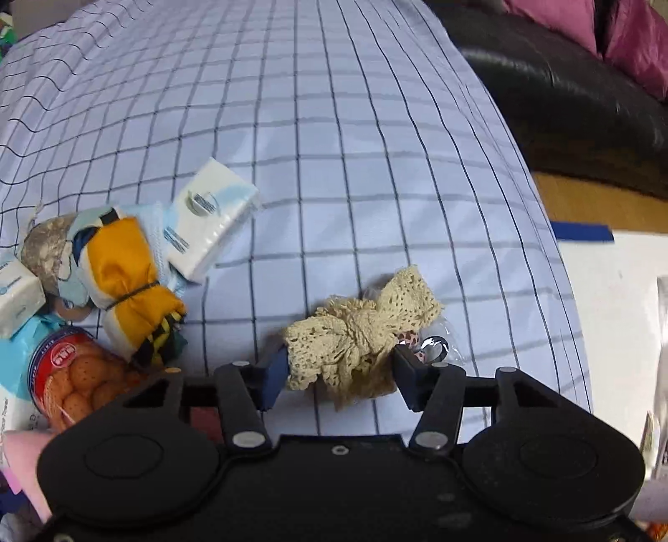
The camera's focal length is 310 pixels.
Taking depth into account, pixel (535, 311) and pixel (309, 63) are 30.7 centimeters apart.
Pixel (188, 88) sits 23.9 centimeters from the camera.
The distance separating pixel (368, 189) and pixel (349, 446) is roughly 18.2 centimeters.
The z-distance from the camera to pixel (349, 446) is 6.1 centimeters.
The camera sees pixel (123, 156) at a depth of 21.3 centimeters.
The camera sees pixel (561, 124) at a depth of 50.4 centimeters.
In terms of distance to the camera, between pixel (309, 63) and pixel (535, 311) the larger belongs to pixel (309, 63).
